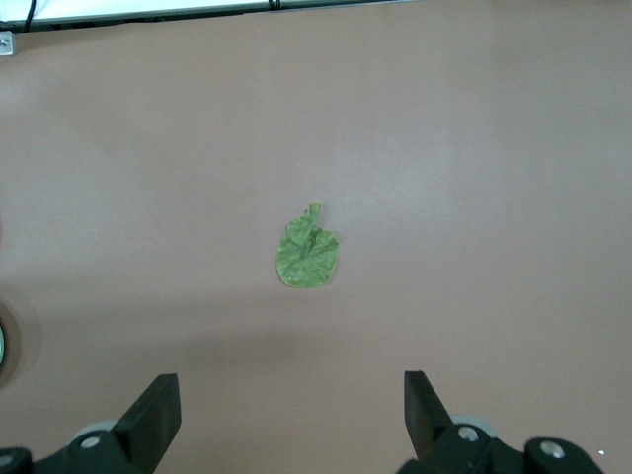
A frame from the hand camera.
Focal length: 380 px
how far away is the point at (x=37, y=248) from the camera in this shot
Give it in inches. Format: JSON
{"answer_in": 26.5}
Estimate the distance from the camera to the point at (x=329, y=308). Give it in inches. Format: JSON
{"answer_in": 26.1}
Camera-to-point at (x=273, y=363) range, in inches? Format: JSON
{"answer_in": 26.3}
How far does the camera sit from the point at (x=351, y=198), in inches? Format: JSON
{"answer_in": 26.0}
